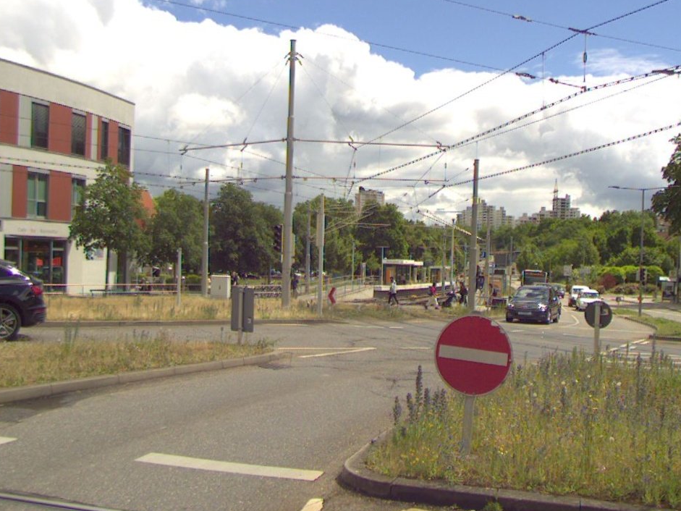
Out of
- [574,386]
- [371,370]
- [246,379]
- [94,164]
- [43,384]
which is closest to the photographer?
[574,386]

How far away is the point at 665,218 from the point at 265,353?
7226 centimetres

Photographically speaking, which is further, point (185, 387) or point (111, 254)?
point (111, 254)

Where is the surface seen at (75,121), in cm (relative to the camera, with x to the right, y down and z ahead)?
(-1703, -821, 4553)

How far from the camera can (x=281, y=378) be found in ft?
34.8

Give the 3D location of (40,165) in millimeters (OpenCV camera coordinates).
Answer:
(-18056, -5189, 42500)

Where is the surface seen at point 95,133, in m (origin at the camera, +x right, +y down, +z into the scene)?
(-16.30, -7.74, 46.99)

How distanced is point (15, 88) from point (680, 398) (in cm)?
4299

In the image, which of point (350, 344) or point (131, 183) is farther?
point (131, 183)

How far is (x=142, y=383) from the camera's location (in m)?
9.46

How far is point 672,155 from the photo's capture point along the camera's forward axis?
75.4 meters

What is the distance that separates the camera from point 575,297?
53.2 meters

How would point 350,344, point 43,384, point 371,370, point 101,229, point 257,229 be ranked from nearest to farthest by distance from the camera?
point 43,384, point 371,370, point 350,344, point 101,229, point 257,229

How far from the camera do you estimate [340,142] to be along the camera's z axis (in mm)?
29448

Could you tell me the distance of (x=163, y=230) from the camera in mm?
48591

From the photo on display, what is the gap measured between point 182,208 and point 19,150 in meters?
12.0

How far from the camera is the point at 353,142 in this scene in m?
29.5

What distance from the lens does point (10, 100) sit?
133 feet

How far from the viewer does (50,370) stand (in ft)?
30.7

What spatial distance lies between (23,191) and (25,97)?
5278 mm

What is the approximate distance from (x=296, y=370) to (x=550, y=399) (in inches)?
210

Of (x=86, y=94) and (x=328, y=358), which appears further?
(x=86, y=94)

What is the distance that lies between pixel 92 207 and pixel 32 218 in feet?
14.0
